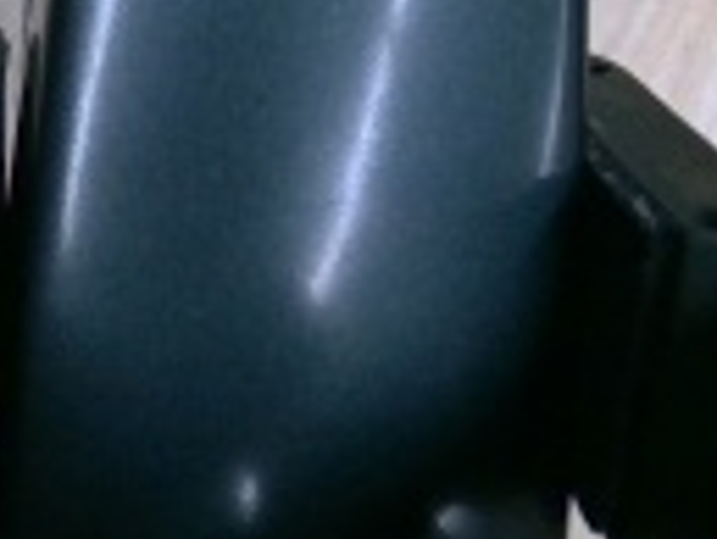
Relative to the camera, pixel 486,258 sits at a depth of 0.087 m.
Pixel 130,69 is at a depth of 0.080 m.
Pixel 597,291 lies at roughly 0.088 m from the camera.
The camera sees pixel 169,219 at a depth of 0.081 m.
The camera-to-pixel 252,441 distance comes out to 0.082 m.
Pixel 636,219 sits 0.083 m from the camera.
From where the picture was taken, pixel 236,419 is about 0.082 m away.
